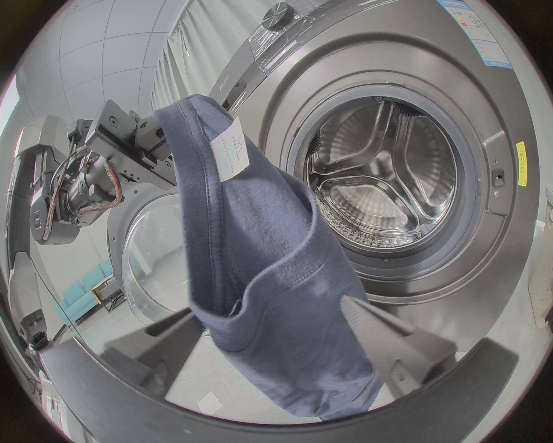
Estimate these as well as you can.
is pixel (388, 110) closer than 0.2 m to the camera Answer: Nope
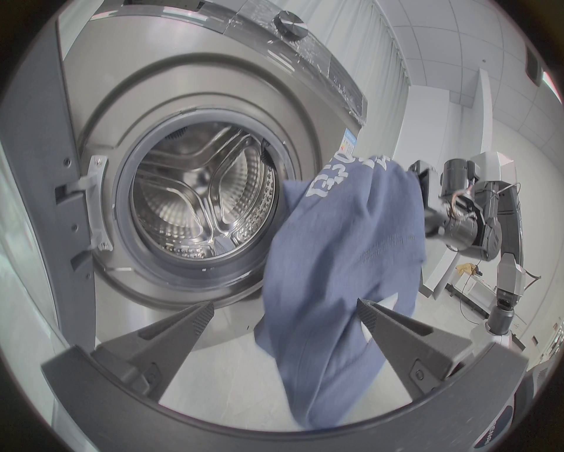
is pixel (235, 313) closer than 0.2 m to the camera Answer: Nope
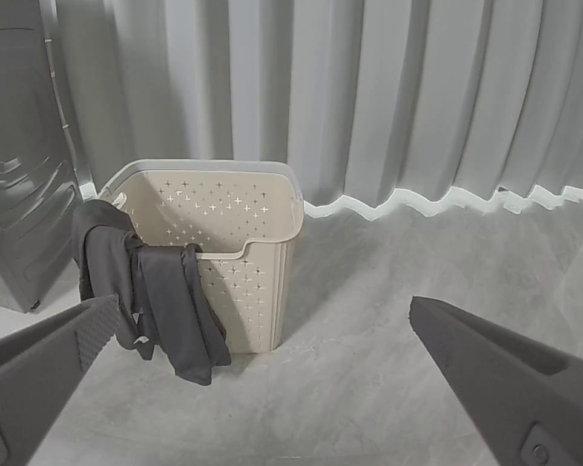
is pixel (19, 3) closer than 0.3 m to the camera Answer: Nope
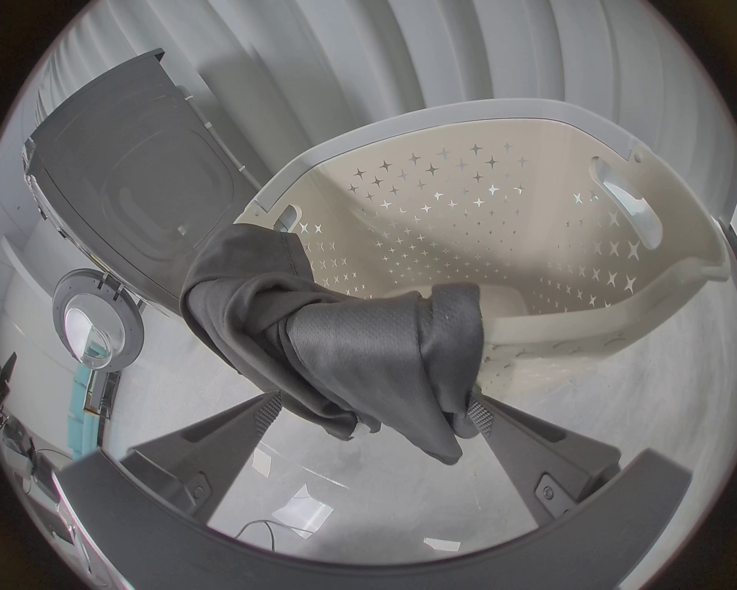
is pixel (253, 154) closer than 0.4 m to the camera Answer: Nope
